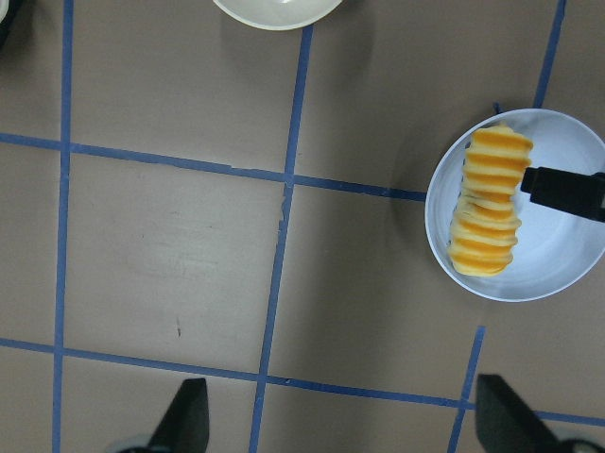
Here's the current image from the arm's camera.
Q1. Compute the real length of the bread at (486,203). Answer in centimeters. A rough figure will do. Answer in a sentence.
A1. Taking its longest dimension, the bread at (486,203) measures about 15 centimeters.

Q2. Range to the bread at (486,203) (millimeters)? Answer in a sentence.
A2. From where the picture was taken, the bread at (486,203) is about 421 millimeters away.

